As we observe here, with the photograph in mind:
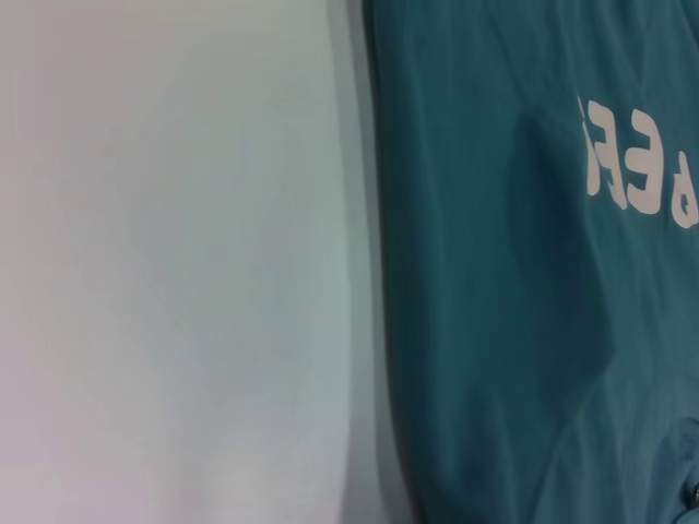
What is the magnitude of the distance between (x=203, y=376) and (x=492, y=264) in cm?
12.2

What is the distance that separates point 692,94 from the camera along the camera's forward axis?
43.9 centimetres

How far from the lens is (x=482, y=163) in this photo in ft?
0.792

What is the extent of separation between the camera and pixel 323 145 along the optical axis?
0.629ft

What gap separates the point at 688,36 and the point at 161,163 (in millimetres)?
411

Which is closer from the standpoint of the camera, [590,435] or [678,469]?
[590,435]

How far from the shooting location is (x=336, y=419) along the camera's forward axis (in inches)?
7.05

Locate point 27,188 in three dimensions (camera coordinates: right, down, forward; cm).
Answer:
(-6.1, -1.5, 13.0)

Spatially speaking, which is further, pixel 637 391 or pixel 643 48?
pixel 643 48

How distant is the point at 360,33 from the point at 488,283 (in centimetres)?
9.4

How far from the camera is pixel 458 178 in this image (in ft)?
0.748

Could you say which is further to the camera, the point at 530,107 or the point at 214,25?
the point at 530,107

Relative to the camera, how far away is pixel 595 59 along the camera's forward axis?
33.7cm

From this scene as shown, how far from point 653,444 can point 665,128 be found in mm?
192

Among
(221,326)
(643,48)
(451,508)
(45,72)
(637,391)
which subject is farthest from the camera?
(643,48)

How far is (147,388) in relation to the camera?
0.142m

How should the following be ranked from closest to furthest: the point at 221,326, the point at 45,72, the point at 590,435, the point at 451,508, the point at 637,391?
the point at 45,72, the point at 221,326, the point at 451,508, the point at 590,435, the point at 637,391

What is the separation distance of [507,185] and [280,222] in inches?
4.35

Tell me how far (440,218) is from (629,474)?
0.157 meters

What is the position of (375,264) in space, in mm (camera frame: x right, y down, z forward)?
(10, -1, 199)

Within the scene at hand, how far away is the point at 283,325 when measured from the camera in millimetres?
171

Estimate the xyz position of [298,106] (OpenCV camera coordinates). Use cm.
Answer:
(-1.2, -4.5, 18.7)

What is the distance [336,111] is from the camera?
0.198 metres
